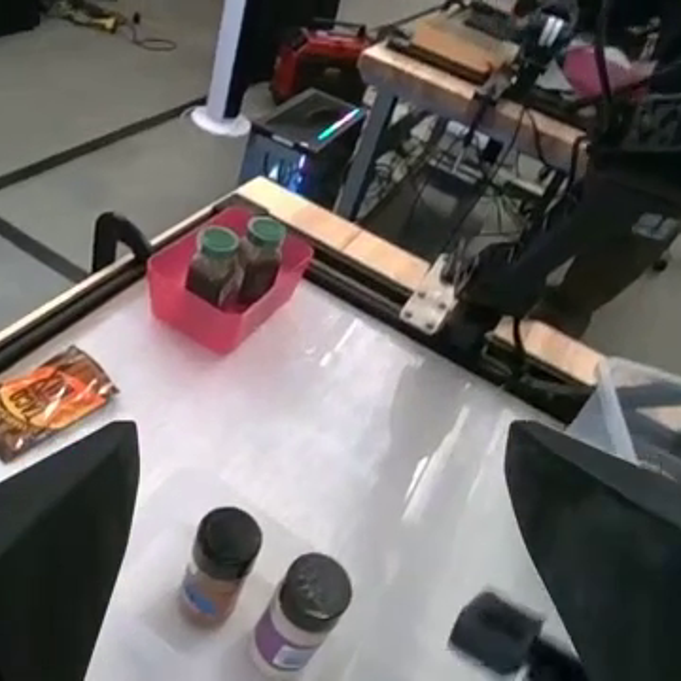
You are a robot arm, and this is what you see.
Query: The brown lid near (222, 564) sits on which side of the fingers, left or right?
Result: left
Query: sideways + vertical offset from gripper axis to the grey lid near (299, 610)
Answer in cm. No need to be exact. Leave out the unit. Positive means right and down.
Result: (1, 23)
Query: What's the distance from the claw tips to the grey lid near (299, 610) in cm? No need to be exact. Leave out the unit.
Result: 31
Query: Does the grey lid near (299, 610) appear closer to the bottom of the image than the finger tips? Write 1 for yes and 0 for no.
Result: 1
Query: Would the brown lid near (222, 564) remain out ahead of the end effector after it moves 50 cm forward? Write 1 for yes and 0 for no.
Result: 0
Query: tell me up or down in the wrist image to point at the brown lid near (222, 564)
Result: down
